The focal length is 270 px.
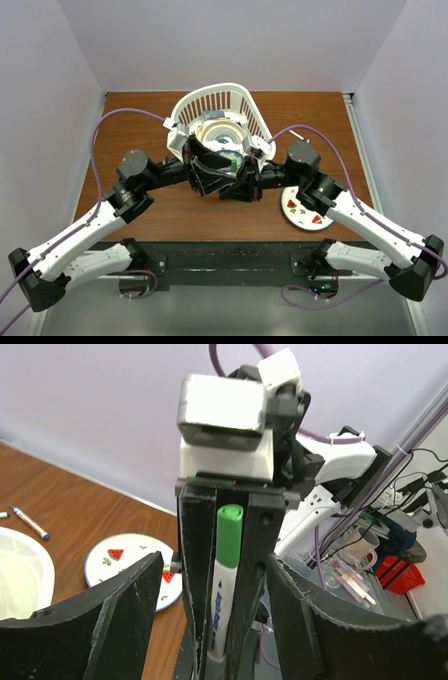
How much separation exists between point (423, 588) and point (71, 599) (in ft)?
10.186

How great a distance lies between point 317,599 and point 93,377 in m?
0.785

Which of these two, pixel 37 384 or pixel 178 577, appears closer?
pixel 178 577

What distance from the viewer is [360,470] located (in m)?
0.436

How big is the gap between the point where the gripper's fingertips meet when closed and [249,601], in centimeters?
3.8

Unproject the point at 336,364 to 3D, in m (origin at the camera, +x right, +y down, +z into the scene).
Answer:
(0.238, -0.328, 0.592)

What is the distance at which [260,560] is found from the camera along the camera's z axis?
164 mm

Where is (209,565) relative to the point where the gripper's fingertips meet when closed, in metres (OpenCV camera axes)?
(-0.003, 0.007, 0.018)

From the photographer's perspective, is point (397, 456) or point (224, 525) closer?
point (224, 525)

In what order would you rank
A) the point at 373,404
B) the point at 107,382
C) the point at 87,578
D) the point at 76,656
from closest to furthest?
the point at 76,656 < the point at 87,578 < the point at 373,404 < the point at 107,382

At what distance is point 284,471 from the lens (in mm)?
270

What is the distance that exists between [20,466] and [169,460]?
371mm

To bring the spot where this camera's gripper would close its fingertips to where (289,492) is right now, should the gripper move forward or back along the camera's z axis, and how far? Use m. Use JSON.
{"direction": "forward", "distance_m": 0.030}

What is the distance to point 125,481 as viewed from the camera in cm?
82.5

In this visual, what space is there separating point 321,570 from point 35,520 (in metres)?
0.758

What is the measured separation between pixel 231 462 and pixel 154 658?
43.2 centimetres

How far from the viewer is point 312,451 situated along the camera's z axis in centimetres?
33.0

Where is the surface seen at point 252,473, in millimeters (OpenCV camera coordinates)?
(15, -25, 171)

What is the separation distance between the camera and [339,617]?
7.0cm

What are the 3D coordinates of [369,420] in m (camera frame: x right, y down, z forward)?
(0.336, -0.223, 0.645)

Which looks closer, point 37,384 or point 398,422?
point 398,422

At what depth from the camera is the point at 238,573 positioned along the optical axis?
0.164m

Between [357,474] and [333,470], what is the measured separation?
0.307 ft

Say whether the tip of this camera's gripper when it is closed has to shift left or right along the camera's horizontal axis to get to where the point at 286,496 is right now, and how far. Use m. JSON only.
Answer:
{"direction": "right", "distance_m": 0.045}

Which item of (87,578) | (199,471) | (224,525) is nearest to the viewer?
(224,525)

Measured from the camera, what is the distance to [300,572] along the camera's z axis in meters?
0.819

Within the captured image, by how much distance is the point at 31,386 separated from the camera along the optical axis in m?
0.703
